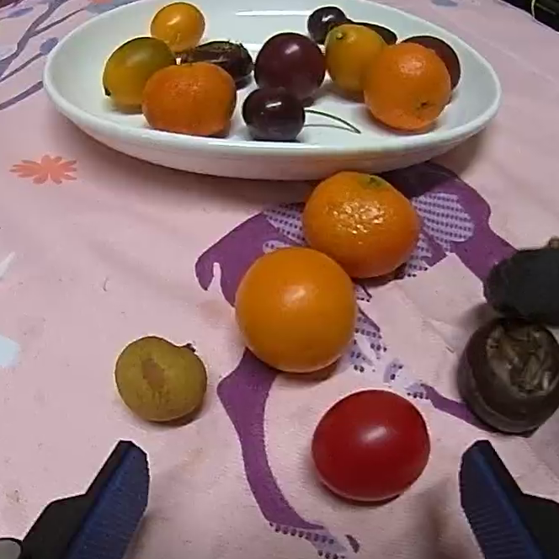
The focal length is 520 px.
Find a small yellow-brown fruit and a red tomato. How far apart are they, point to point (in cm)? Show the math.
Small yellow-brown fruit: at (161, 377), depth ≈ 13.8 cm
Red tomato: at (371, 444), depth ≈ 12.5 cm
Difference in the image plane ≈ 5.8 cm
Depth difference = 13.8 - 12.5 = 1.3 cm
Straight-line distance = √(difference in the image plane² + depth difference²) = √(5.8² + 1.3²) = 5.9 cm
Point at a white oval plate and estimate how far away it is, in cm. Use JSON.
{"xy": [277, 161], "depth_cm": 18.7}
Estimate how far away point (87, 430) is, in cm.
14.5
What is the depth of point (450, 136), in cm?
20.4
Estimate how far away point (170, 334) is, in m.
0.170
